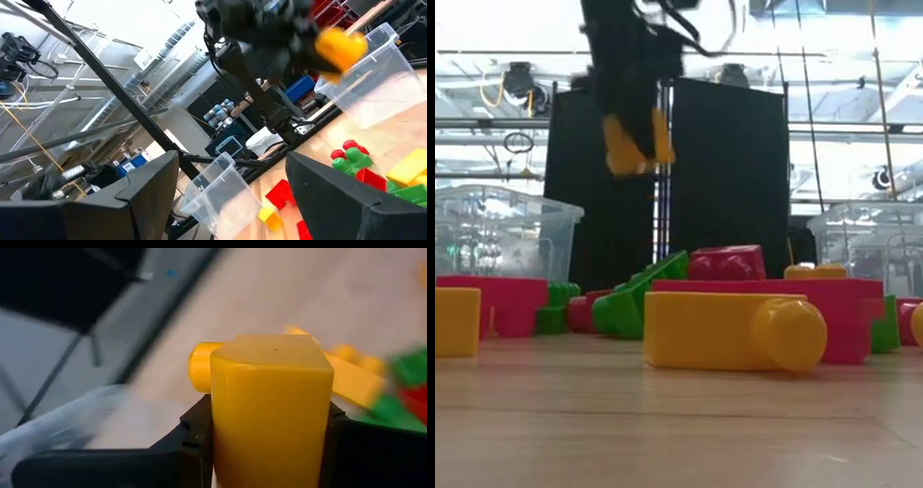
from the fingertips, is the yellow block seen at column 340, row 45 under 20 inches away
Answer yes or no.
yes

